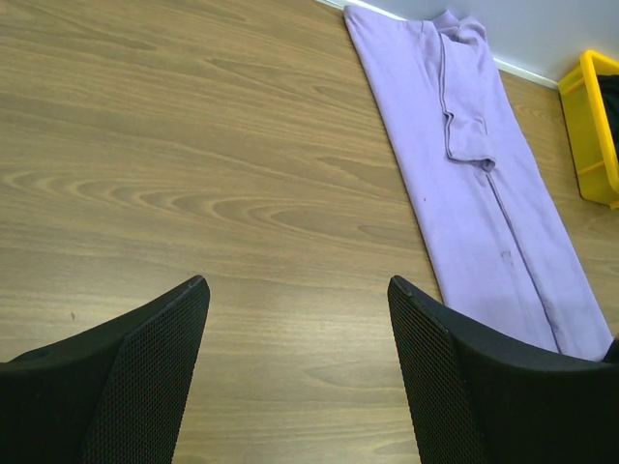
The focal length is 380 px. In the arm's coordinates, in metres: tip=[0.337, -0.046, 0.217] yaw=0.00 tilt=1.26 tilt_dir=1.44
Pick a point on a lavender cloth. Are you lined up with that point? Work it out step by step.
Lavender cloth: at (504, 258)
Where the gripper would land if it went straight down: (220, 336)
Offset right in the picture ≈ 0.336 m
Offset up in the picture ≈ 0.103 m
Picture right, in the arm's axes = (cos(yaw), sin(yaw)) = (cos(0.00), sin(0.00)) = (1.000, 0.000)
Picture up, in the arm's axes = (-sin(yaw), cos(yaw)) = (0.000, 1.000)
Move = offset right × picture right + offset up × picture up = 0.336 × (1.000, 0.000) + 0.103 × (0.000, 1.000) = (0.336, 0.103) m
New position = tip + move = (0.337, -0.046) + (0.336, 0.103) = (0.673, 0.057) m
Distance to move = √(0.336² + 0.103²) = 0.351 m
Lined up (within 0.02 m)? 0.351 ≥ 0.02, so no
